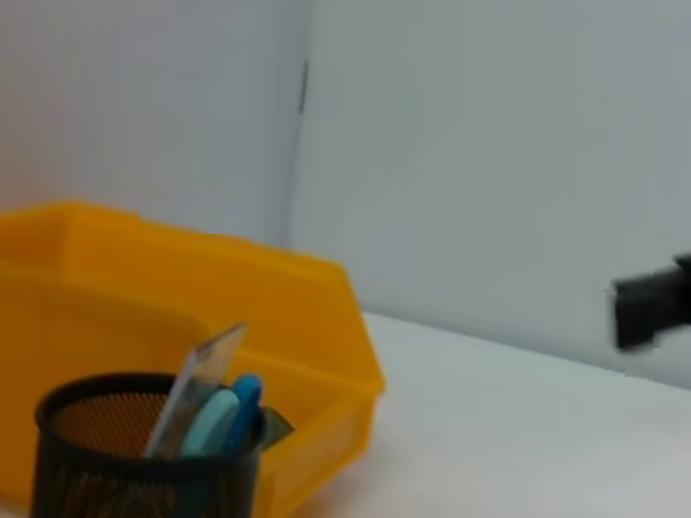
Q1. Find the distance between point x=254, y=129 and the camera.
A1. 86.2 cm

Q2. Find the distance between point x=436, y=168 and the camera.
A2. 90.0 cm

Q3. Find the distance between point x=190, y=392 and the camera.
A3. 35.9 cm

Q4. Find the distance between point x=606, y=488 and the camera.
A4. 64.1 cm

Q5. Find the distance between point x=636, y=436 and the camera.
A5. 72.6 cm

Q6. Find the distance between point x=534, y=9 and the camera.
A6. 84.3 cm

